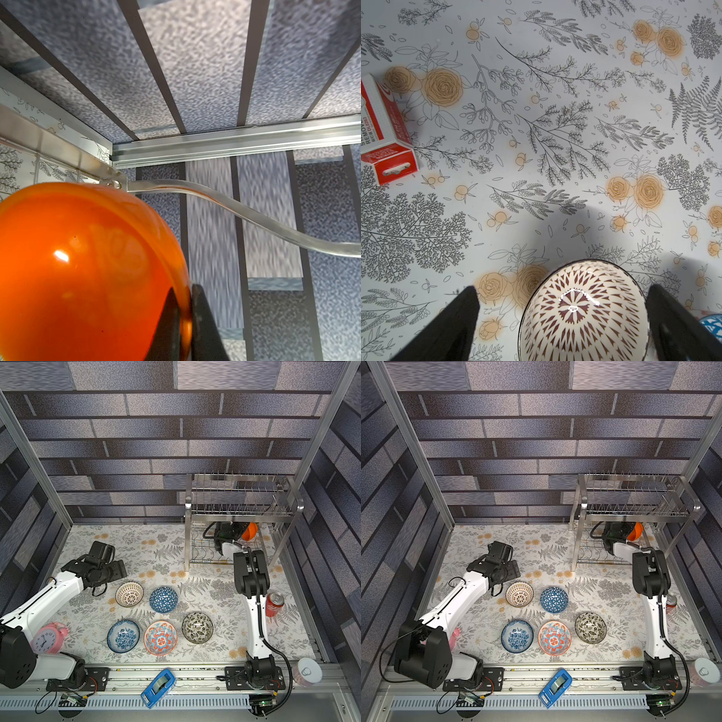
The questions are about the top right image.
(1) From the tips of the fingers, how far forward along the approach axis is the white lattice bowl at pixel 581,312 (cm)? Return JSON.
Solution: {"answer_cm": 7.0}
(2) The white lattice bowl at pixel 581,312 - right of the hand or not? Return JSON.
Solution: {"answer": true}
